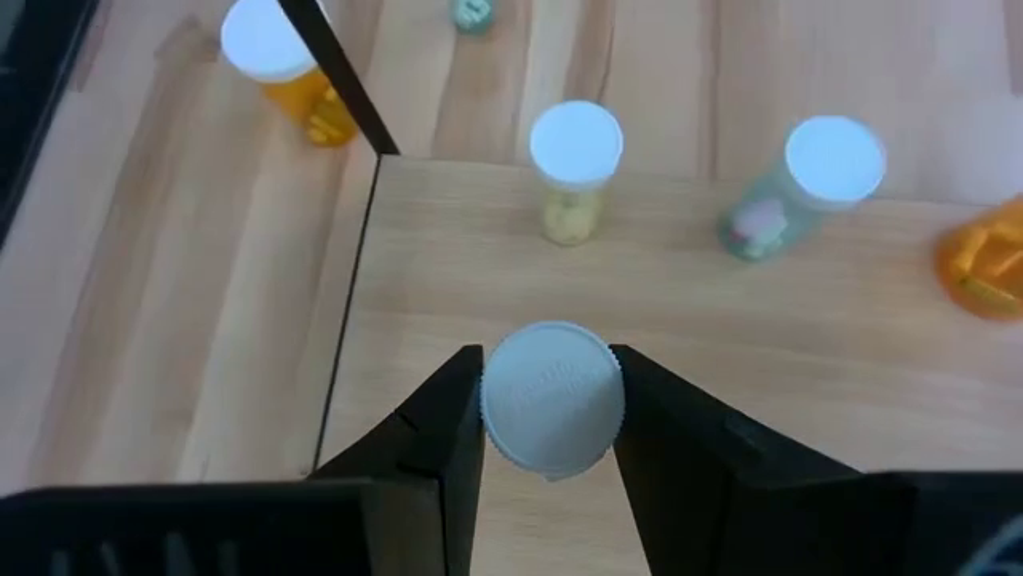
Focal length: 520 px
Operator: A tight bounding box around the white cap at (552, 391) must grow to also include the orange bottle at (979, 255). Which side edge has to be pushed outward, the right or left one?
Robot: Right
Operator: If the arm reached for the image centre instead of the orange bottle at (979, 255), which way would it be off from the orange bottle at (979, 255), right or left?
Robot: Left
Operator: If the camera faces along -z, as in OpenGL, which would have the larger z coordinate, the white cap at (552, 391) or the small medicine bottle at (577, 141)?
Robot: The white cap
Operator: If this photo were printed on thin paper and viewed from the front, which side would the yellowish bottle at (264, 48) be on, right or left?
Robot: Left
Operator: Moving at the same steady speed straight from the camera, which could the gripper reach last, the white cap at (552, 391) or the yellowish bottle at (264, 48)?
Robot: The yellowish bottle
Operator: If a portrait-mode effect kept the foreground crisp and blurred the background, which of the yellowish bottle at (264, 48) or the small medicine bottle at (577, 141) would end up blurrier?
Robot: The yellowish bottle
